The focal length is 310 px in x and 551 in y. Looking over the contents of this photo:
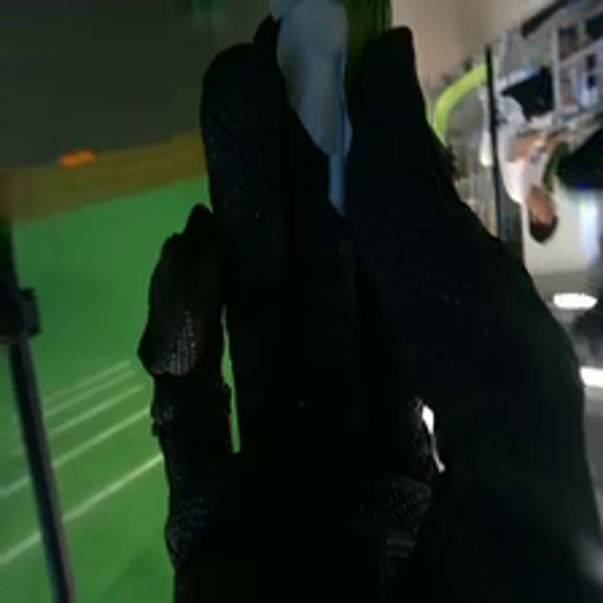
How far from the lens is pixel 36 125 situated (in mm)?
188

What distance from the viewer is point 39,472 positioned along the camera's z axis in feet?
1.11

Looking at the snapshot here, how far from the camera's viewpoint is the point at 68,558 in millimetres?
355

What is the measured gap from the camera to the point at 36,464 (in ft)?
1.11

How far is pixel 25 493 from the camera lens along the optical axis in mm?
336

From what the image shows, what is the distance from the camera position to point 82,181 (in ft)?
0.88

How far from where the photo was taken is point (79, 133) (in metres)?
0.21

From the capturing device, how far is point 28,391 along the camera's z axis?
329mm
